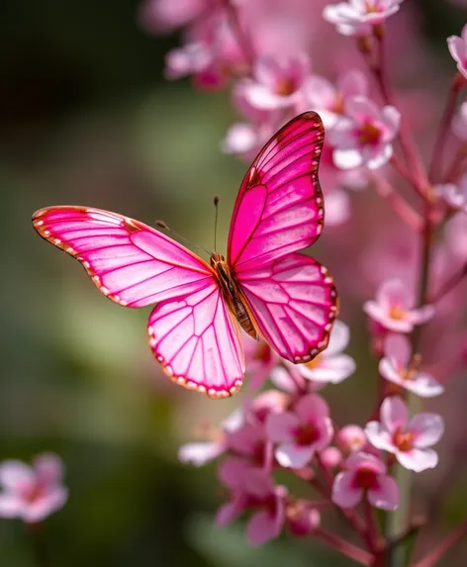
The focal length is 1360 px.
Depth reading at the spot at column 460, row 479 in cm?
35.6 cm
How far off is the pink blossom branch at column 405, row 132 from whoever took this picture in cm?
29.7 cm
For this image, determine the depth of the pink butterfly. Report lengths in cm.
27.0 cm
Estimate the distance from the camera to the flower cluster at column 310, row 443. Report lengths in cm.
27.0 cm
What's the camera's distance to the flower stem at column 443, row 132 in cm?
28.0 cm
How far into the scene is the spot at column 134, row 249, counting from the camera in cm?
26.6 cm
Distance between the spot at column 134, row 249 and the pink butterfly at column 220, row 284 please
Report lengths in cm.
1.9 cm
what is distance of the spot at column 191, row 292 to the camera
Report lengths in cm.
26.9 cm
